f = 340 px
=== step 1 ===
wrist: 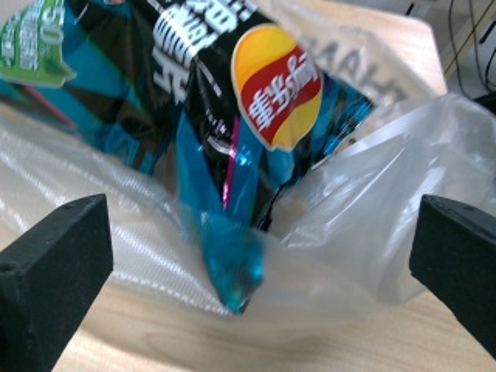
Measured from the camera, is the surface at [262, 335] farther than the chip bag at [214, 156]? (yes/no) yes
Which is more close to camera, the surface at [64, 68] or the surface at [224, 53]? surface at [224, 53]
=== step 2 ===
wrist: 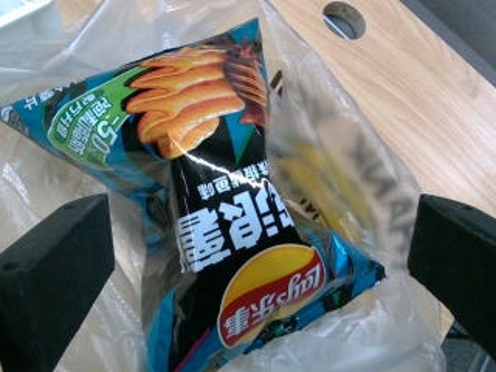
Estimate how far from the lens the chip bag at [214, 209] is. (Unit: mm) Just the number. 139
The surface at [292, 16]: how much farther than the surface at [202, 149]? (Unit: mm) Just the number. 201
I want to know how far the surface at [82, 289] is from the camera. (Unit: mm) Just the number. 77
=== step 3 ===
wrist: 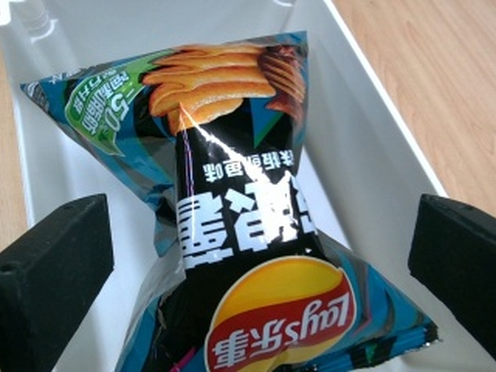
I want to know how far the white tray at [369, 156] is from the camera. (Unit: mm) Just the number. 210
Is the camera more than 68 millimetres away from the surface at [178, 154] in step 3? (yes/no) yes
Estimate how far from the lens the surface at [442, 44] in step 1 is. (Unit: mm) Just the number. 1418
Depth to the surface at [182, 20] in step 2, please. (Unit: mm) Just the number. 206
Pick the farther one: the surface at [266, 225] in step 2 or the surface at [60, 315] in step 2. surface at [266, 225] in step 2
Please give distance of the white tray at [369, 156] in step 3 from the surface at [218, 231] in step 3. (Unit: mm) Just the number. 134
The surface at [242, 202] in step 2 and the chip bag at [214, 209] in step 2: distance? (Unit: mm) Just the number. 12
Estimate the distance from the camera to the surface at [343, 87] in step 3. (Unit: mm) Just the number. 218
